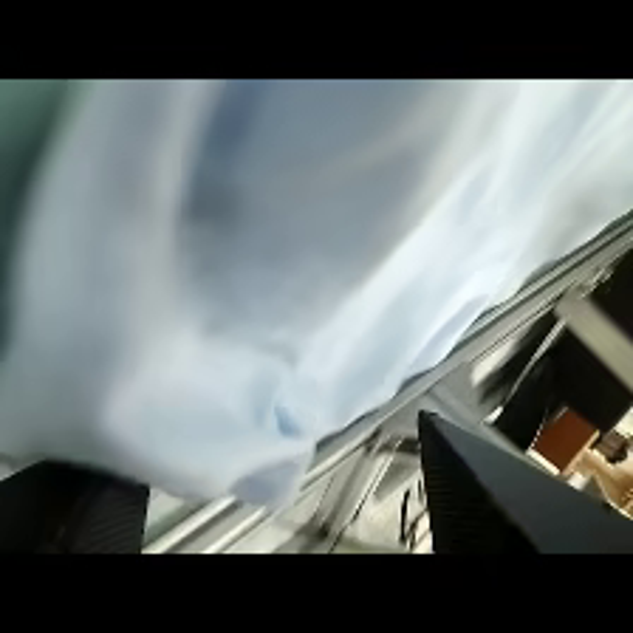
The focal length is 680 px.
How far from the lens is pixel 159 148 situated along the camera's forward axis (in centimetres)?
12.1

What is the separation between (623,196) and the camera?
0.379m

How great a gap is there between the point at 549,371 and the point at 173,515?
15.08 inches

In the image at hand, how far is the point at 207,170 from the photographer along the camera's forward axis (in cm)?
13.3

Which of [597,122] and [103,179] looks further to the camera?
[597,122]

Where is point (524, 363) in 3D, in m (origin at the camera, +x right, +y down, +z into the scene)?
(0.165, 0.026, 0.490)

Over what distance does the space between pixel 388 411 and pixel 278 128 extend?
0.208 m

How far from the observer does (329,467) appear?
313mm

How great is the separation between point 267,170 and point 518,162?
134mm

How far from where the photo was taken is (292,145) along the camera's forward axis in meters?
0.145

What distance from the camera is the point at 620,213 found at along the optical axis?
15.73 inches

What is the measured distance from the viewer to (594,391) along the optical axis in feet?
1.632

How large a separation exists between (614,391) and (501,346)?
13.2 cm

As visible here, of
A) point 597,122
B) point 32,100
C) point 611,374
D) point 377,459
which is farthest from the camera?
point 611,374

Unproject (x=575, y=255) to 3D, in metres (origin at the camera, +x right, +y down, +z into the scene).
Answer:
(0.163, -0.042, 0.395)

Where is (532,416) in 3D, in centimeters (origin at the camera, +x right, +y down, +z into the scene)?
(18.9, 7.1, 54.0)

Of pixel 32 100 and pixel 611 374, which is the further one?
pixel 611 374

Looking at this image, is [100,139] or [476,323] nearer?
[100,139]

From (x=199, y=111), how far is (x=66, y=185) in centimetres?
2.7

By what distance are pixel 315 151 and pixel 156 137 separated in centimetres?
4.5

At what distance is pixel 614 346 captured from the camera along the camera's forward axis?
468mm

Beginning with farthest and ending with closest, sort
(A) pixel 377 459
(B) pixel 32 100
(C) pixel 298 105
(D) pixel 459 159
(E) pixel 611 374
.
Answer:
1. (E) pixel 611 374
2. (A) pixel 377 459
3. (D) pixel 459 159
4. (C) pixel 298 105
5. (B) pixel 32 100

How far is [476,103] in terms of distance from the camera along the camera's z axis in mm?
189
